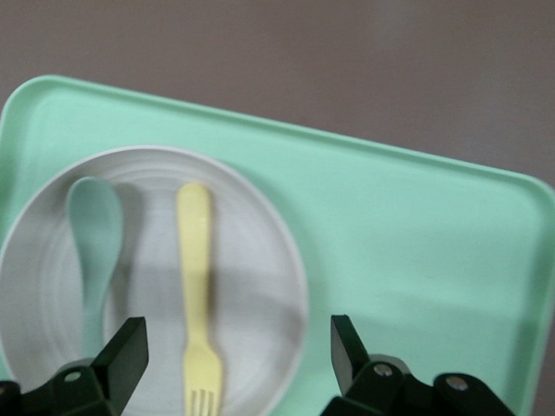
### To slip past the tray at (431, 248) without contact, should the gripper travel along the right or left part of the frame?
left

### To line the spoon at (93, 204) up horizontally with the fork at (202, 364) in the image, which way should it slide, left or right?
right

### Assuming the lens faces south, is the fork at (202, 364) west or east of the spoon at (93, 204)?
west

